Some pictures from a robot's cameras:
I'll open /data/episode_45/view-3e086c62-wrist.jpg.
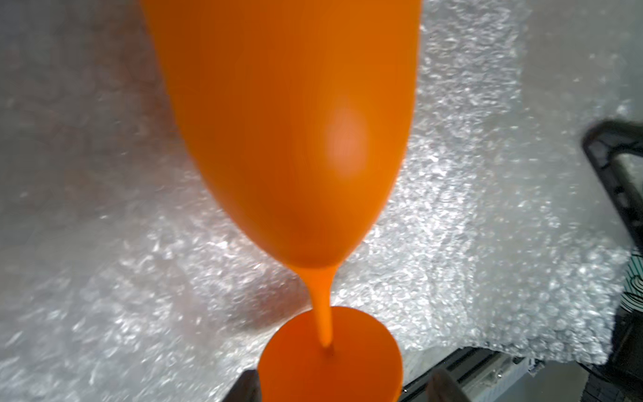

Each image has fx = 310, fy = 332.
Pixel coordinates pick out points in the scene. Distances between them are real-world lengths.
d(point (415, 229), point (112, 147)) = 17.5 centimeters
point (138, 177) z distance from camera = 13.1 centimeters
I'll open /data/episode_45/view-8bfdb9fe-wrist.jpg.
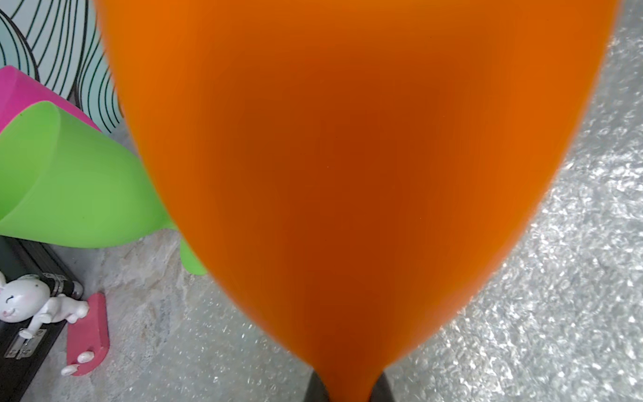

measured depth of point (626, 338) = 16.8 centimeters
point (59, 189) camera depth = 19.4 centimeters
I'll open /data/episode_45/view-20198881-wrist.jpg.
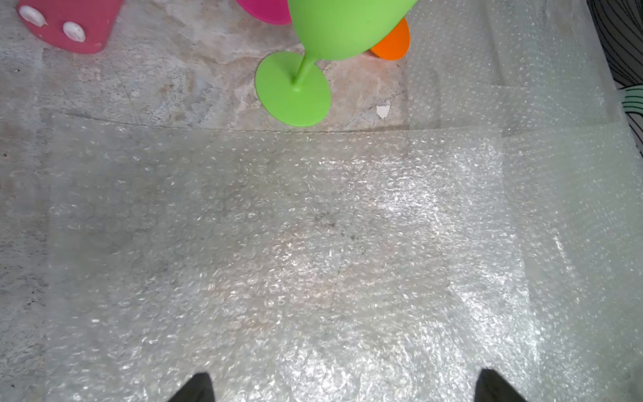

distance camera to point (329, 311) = 26.3 centimeters
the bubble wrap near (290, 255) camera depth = 26.3 centimeters
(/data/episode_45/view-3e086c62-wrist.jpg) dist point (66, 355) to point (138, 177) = 7.6 centimeters
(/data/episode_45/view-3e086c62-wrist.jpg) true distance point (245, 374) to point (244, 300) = 8.2 centimeters
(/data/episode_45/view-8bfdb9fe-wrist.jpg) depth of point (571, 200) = 20.1 centimeters
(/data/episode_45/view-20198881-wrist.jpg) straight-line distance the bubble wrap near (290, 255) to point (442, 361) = 17.2 centimeters
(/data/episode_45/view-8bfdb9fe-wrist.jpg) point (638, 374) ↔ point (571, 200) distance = 9.8 centimeters
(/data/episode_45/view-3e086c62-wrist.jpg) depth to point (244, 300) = 17.2 centimeters
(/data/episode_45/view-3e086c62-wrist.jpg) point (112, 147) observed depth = 12.4 centimeters
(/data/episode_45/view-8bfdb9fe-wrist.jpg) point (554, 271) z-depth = 19.3 centimeters
